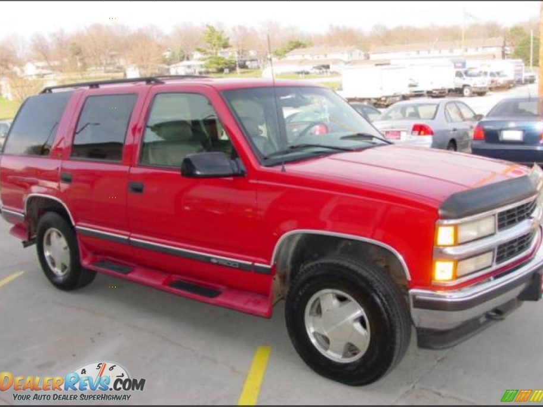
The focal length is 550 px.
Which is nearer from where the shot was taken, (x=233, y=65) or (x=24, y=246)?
(x=24, y=246)

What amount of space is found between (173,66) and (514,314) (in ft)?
66.9

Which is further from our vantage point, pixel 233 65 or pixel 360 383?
pixel 233 65

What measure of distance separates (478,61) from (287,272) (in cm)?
5868

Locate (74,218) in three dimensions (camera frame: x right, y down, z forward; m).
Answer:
(-1.78, 0.13, 4.96)

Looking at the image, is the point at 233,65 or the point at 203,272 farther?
the point at 233,65

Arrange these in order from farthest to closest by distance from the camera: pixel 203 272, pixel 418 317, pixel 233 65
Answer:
pixel 233 65
pixel 203 272
pixel 418 317

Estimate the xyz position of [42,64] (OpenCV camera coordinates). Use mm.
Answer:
(-17759, -10814, 42551)

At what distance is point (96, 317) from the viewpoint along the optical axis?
15.5 ft

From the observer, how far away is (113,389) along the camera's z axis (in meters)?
3.58

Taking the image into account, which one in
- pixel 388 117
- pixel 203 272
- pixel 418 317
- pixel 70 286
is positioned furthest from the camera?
pixel 388 117

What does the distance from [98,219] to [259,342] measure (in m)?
1.78

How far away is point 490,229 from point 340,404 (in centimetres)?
137

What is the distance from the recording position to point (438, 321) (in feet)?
9.95

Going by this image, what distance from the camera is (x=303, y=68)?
27.1ft

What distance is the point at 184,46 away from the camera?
13.2 m

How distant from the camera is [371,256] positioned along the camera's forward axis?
3.49 metres

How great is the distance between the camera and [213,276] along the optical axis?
402 cm

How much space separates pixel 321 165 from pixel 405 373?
4.84 ft

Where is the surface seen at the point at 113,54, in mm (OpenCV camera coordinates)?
(-7307, -6895, 25260)

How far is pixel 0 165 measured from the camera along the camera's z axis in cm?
579

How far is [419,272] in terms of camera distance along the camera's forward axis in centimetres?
302

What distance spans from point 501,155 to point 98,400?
8653 millimetres
